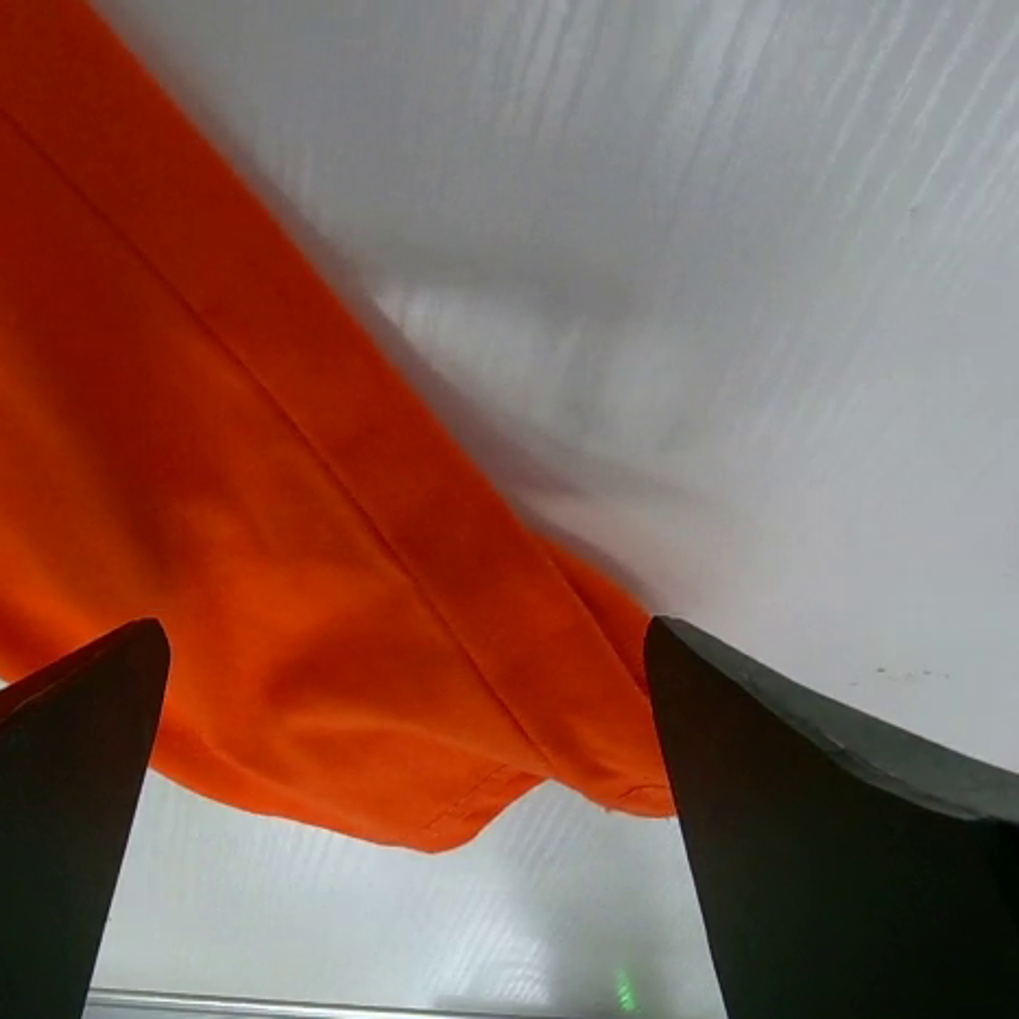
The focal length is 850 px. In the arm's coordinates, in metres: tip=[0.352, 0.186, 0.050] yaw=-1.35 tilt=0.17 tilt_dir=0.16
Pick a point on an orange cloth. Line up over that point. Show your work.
Orange cloth: pixel (38, 376)
Going straight down, the gripper lands at: (402, 566)
Gap right in the picture ≈ -0.063 m
Gap up in the picture ≈ 0.036 m
Picture right, in the arm's axes = (cos(yaw), sin(yaw)) = (cos(-1.35), sin(-1.35)) = (0.219, -0.976)
Picture up, in the arm's axes = (-sin(yaw), cos(yaw)) = (0.976, 0.219)
Move = gap right × picture right + gap up × picture up = -0.063 × (0.219, -0.976) + 0.036 × (0.976, 0.219) = (0.021, 0.069) m
New position = tip + move = (0.352, 0.186) + (0.021, 0.069) = (0.373, 0.255) m
Length of the move = √(0.021² + 0.069²) = 0.072 m
Already lined up (within 0.02 m)? 0.072 ≥ 0.02, so no
